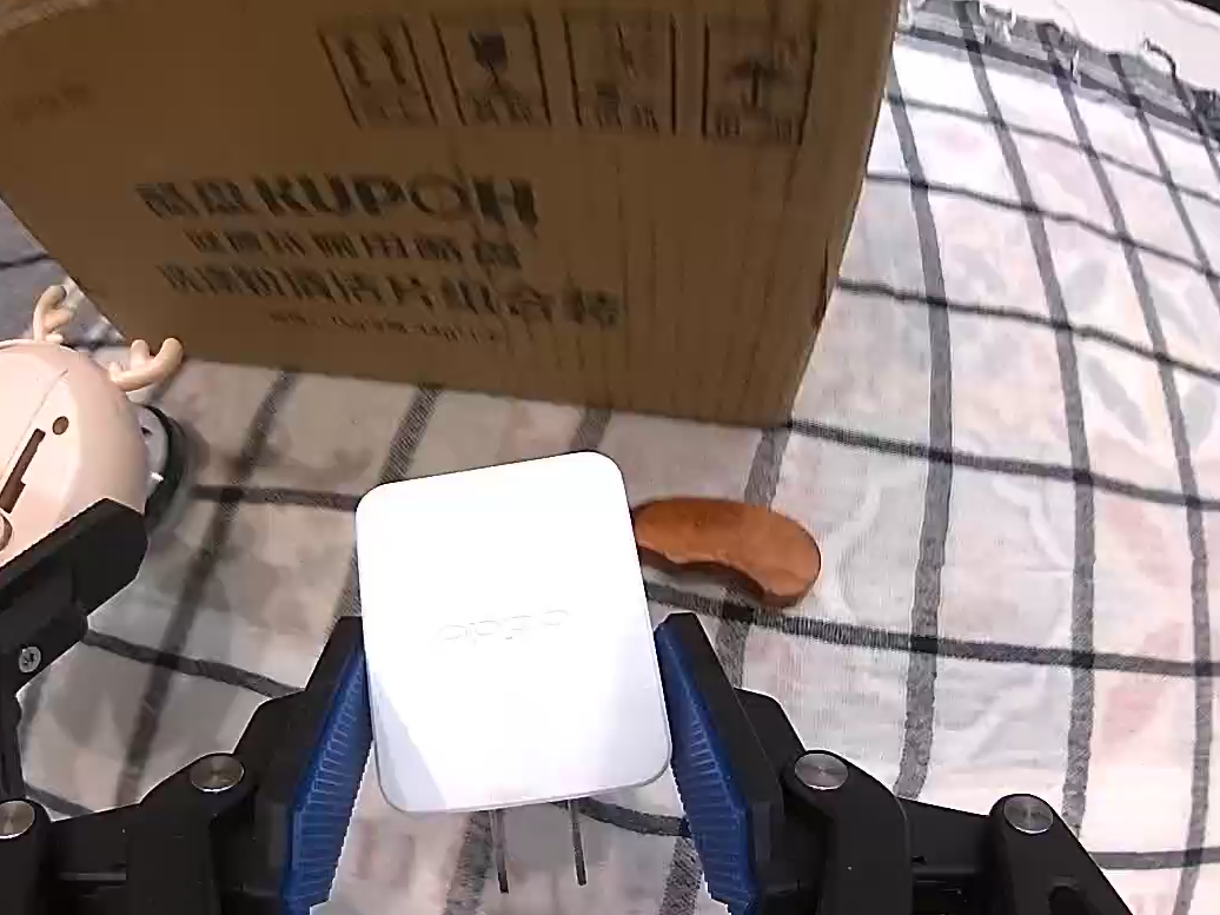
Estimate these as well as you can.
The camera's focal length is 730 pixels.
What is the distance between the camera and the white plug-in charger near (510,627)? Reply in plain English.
In camera coordinates, the white plug-in charger near (510,627) has a depth of 10.7 cm.
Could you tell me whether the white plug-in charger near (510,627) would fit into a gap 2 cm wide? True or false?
False.
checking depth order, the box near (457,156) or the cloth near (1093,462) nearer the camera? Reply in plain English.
Of the box near (457,156) and the cloth near (1093,462), nearest the camera position is the box.
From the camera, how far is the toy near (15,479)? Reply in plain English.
The camera is separated from the toy near (15,479) by 12.3 cm.
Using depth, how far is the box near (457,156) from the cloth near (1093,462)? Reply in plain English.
The box near (457,156) and the cloth near (1093,462) sit about 21.0 cm from each other.
